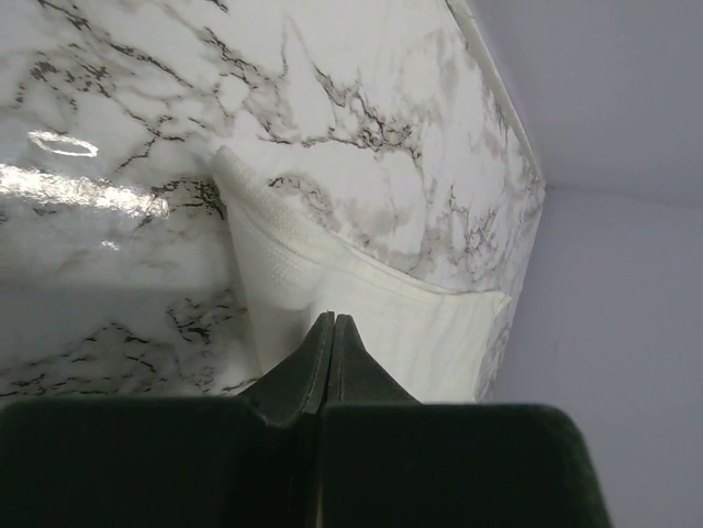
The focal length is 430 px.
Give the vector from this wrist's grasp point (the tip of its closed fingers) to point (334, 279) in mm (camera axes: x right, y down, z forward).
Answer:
(-2, -14, 30)

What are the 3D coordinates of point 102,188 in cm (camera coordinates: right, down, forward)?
(-5.5, -1.8, 9.3)

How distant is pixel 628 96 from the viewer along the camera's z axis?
1.083ft

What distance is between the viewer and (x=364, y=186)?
0.189 metres

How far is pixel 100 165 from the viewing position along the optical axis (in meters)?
0.091

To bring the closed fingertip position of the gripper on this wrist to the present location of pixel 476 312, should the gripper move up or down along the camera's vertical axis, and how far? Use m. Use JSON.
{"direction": "down", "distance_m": 0.025}

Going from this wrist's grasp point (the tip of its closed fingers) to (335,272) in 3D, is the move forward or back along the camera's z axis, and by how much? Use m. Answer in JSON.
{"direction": "forward", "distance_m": 0.029}

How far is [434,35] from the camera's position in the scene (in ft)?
0.693

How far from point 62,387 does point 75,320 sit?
1.6 cm

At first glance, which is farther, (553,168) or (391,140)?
(553,168)

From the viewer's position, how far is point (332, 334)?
120 millimetres

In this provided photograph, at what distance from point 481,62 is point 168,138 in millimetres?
247

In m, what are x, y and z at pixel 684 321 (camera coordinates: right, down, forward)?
(0.486, 0.077, 0.626)

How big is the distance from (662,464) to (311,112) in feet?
2.493

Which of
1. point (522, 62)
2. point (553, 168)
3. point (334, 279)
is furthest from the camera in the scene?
point (553, 168)

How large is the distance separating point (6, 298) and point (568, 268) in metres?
0.744

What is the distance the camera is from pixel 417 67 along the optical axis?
8.05 inches

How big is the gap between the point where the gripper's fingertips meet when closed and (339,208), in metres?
0.051

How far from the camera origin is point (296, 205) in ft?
0.496

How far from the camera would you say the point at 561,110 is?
1.282 feet

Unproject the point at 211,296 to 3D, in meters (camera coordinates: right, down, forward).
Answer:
(-0.042, 0.008, 0.128)

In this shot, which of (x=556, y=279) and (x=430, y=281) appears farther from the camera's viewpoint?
(x=556, y=279)

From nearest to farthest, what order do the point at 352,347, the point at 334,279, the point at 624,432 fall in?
the point at 352,347
the point at 334,279
the point at 624,432

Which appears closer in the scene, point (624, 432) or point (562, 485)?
point (562, 485)

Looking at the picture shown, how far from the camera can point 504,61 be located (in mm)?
321

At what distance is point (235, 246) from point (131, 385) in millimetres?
47

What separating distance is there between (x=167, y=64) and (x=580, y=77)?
321 millimetres
